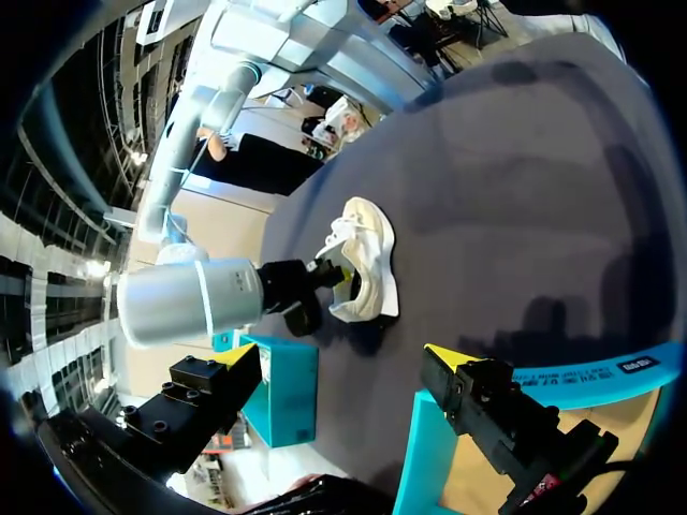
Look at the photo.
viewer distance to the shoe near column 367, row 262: 0.402 m.
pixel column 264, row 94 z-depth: 0.666 m.
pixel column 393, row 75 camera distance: 0.644 m.
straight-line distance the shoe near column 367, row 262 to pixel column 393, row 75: 0.784 m.
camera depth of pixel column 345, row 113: 2.068 m.
